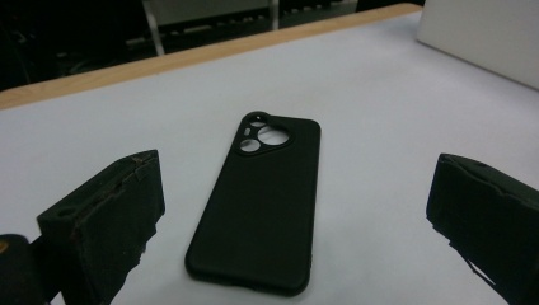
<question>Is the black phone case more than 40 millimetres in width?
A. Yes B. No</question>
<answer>A. Yes</answer>
